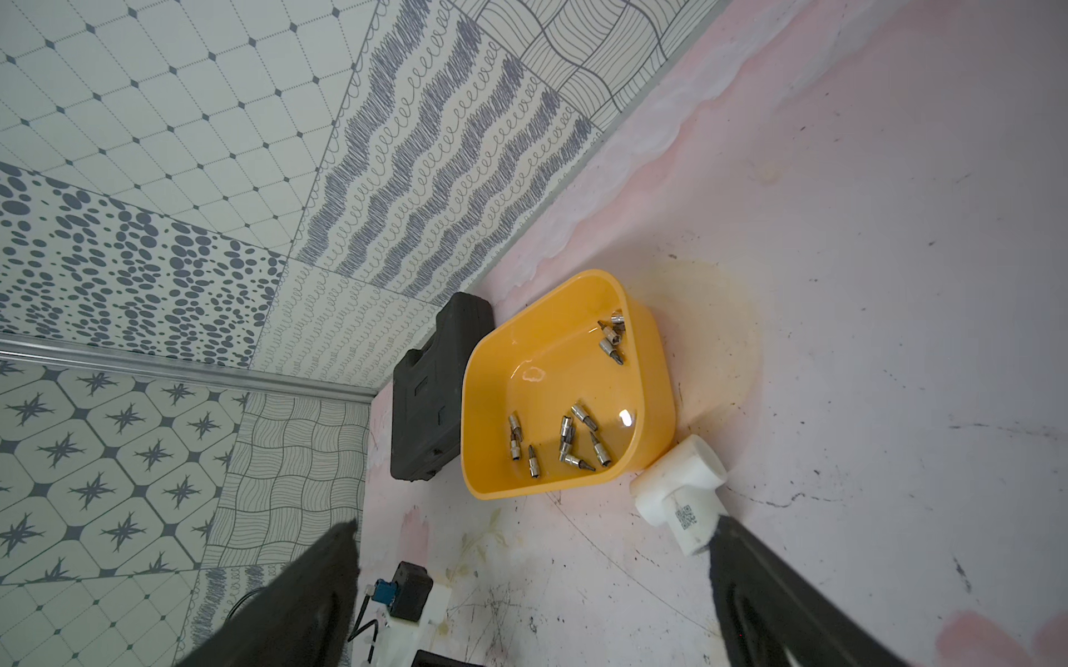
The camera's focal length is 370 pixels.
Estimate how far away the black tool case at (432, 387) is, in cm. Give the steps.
Real size ≈ 26.9 cm
Opposite edges: (407, 480), (459, 292)
Size in the image = √((459 − 407)² + (480 − 292)²) = 195 px
Depth = focal length × real size ÷ size in the image = 370 × 26.9 ÷ 195 = 51.0 cm
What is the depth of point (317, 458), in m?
0.835
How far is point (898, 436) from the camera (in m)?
0.201
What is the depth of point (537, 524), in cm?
39.3
